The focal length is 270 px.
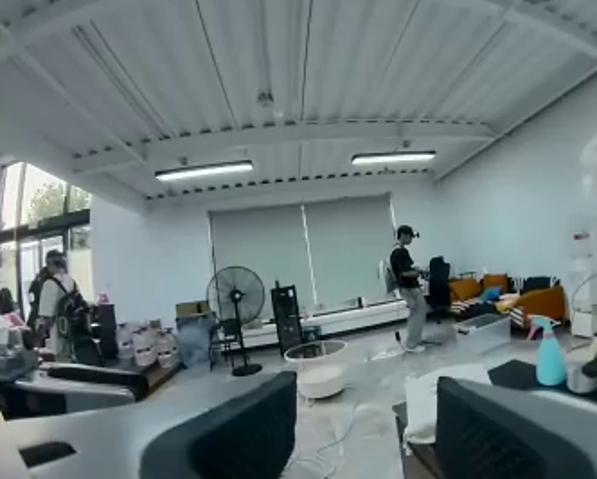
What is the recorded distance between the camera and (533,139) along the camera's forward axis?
244.3 cm

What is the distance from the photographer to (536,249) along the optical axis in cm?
257.2

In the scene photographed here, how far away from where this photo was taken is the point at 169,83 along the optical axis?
2106 millimetres

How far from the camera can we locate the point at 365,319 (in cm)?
455.3

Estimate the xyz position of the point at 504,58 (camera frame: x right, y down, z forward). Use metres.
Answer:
(1.775, -1.707, 1.757)

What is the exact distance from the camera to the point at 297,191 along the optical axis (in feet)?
16.349

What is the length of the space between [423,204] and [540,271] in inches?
103.23

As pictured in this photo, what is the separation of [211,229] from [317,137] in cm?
288.8

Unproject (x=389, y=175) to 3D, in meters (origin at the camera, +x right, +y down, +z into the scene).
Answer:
(1.712, -1.250, 4.947)

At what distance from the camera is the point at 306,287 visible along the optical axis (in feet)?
15.688

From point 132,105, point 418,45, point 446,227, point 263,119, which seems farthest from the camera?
point 446,227

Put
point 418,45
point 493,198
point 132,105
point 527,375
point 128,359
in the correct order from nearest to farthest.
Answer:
point 527,375 → point 418,45 → point 132,105 → point 493,198 → point 128,359

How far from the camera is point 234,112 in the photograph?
264.3cm

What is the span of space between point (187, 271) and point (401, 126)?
4.048 metres

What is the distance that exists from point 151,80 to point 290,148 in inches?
76.57

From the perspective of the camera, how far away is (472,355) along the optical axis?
2340 mm

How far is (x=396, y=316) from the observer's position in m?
4.545

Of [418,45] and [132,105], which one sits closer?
[418,45]

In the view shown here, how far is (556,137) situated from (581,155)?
406mm

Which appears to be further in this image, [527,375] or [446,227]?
[446,227]

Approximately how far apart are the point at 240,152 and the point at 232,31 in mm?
1946

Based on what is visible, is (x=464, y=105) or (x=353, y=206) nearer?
(x=464, y=105)

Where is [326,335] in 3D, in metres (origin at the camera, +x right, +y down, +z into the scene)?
(0.439, 1.646, 4.483)
